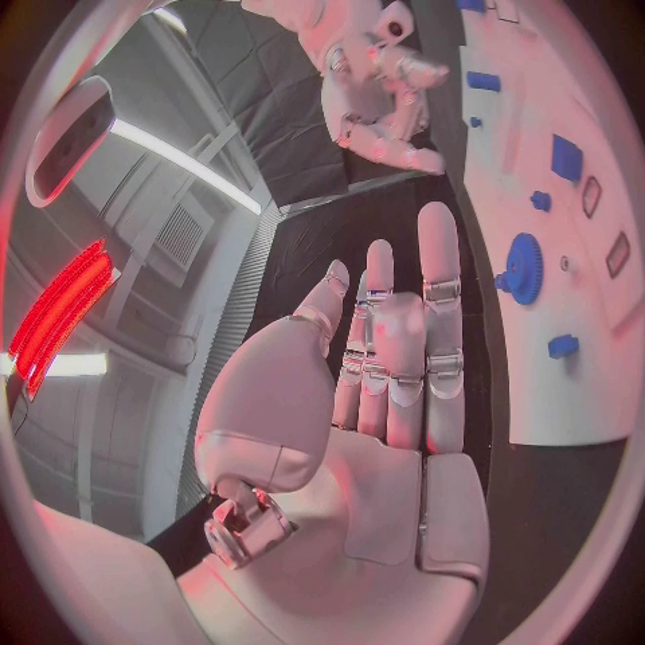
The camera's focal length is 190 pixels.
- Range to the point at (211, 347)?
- 1.38 m, roughly.
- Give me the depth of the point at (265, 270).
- Looks like 1.35 m.
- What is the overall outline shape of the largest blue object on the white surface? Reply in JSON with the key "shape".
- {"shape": "round"}
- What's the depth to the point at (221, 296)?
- About 1.61 m from the camera.
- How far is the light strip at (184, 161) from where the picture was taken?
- Approximately 1.02 m.
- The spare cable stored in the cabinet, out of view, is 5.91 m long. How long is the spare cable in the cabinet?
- 5.91 m
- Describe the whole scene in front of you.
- A pale robotic hand with jointed fingers fills the middle of the view, and another robotic hand is visible at the top. To the right is a white surface with several blue parts on it, including a toothed wheel. On the left are a grey ceiling with white lights and a glowing red light, with black material covering the area behind the hands.
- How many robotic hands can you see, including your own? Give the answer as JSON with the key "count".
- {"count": 2}
